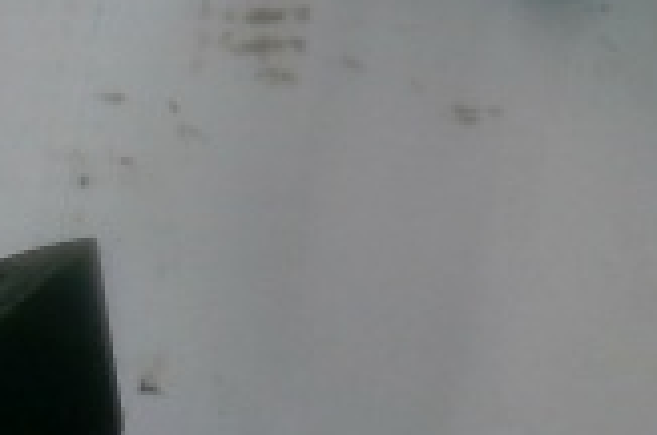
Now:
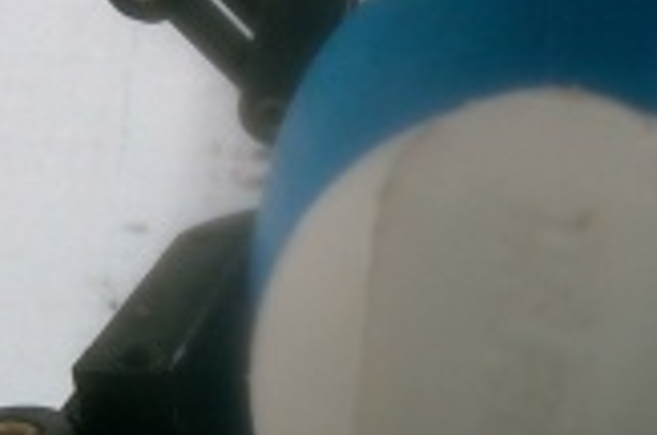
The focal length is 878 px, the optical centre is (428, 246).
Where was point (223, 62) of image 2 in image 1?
moved
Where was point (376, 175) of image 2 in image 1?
moved
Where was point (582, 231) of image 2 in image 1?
out of view
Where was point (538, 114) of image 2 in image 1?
out of view
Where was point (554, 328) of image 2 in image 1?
out of view
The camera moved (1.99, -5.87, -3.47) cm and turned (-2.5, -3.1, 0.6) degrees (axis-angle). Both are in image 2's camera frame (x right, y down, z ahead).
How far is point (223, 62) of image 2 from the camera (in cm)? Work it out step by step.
Same point in image 1: it moved, so can't triangulate
Depth ≈ 11.6 cm
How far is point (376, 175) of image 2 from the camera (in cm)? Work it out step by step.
Same point in image 1: it moved, so can't triangulate
Depth ≈ 6.7 cm
